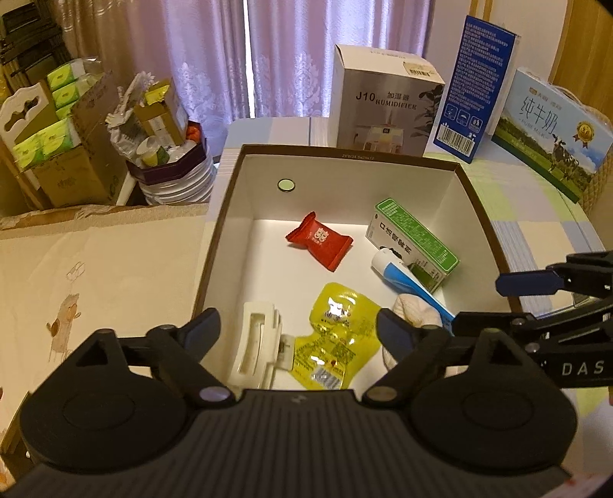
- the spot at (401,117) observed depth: 0.33 m
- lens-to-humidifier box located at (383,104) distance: 0.32 m
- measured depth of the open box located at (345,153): 0.28 m
